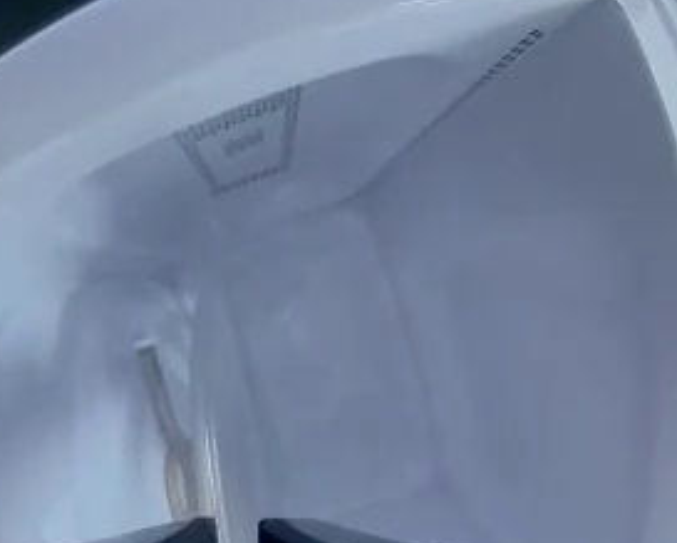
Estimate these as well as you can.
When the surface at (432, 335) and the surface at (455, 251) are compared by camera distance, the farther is the surface at (432, 335).
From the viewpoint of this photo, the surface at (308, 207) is 311 millimeters away.
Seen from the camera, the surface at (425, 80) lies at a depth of 129 millimeters.
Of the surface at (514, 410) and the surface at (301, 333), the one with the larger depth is the surface at (301, 333).
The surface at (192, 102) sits 68 millimeters from the camera.
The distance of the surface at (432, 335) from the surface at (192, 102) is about 276 millimeters.
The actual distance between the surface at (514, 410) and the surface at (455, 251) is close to 107 millimeters.
